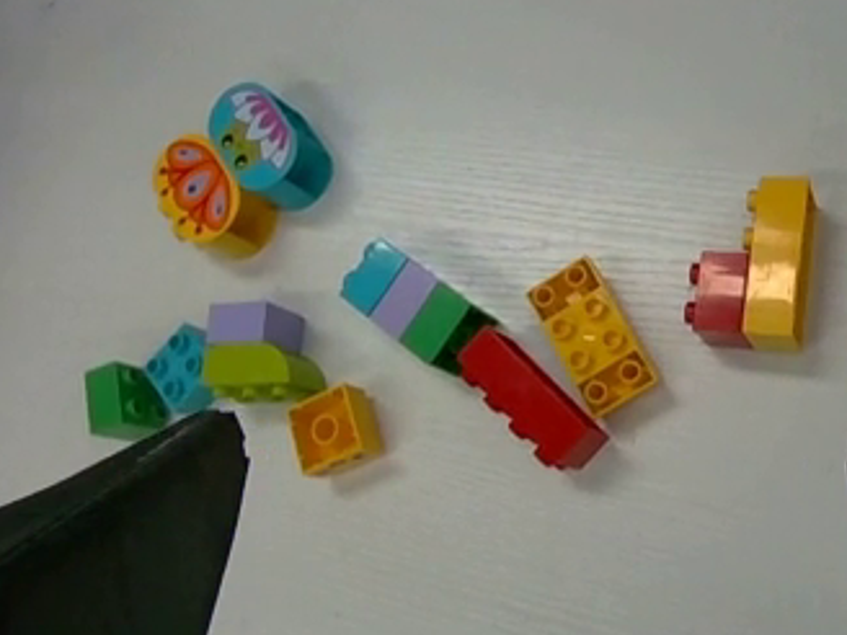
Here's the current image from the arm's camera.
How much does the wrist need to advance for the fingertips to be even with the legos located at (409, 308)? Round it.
Looks like 20 centimetres.

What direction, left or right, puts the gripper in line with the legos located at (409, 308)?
From what I can see, left.

